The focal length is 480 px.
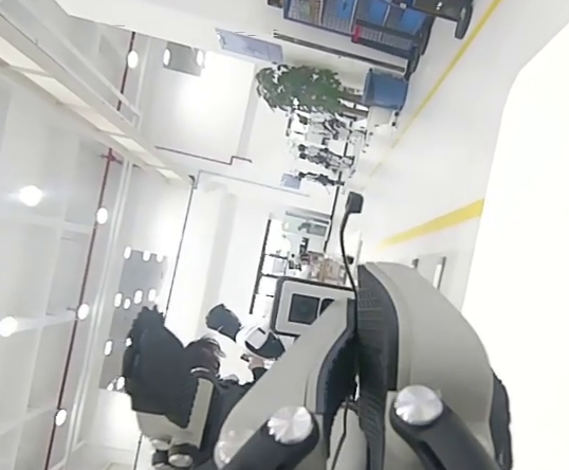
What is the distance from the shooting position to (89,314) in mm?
7332

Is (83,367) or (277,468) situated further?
(83,367)

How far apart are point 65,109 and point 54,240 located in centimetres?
173.1

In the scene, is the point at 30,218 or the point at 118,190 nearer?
the point at 30,218

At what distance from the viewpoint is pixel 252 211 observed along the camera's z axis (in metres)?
7.38

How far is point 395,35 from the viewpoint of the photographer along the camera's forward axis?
4.68m

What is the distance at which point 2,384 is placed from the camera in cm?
591.5

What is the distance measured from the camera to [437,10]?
360.8 cm

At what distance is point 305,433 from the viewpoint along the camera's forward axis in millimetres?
84

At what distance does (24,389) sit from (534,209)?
273.11 inches

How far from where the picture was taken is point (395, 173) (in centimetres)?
486.8

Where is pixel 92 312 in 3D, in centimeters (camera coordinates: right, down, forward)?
(-273.9, 121.0, 734.2)

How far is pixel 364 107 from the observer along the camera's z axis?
5.47m

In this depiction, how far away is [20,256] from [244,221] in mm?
2856

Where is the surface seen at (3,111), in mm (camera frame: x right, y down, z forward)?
(-3070, -1313, 6092)

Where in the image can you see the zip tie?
(353, 204)

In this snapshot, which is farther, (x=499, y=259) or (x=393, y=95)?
(x=393, y=95)

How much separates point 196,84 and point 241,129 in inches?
35.04
